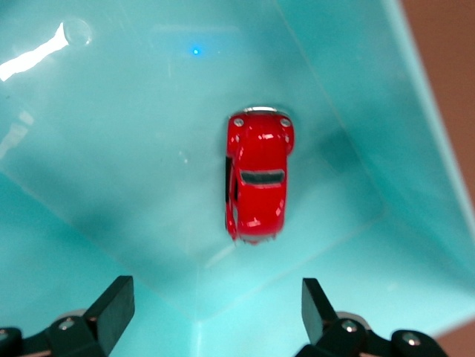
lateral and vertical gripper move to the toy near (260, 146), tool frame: Right: 2.6 centimetres / up: 7.8 centimetres.
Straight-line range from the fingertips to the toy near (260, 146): 9.9 centimetres.
